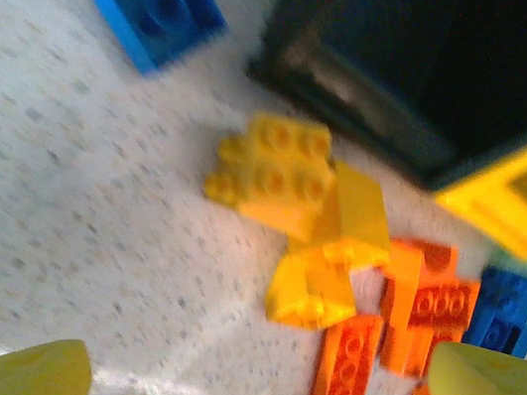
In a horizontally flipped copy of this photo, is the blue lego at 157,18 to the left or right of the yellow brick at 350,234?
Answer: Right
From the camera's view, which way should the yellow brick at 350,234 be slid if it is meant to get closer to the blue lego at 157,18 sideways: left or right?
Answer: Left
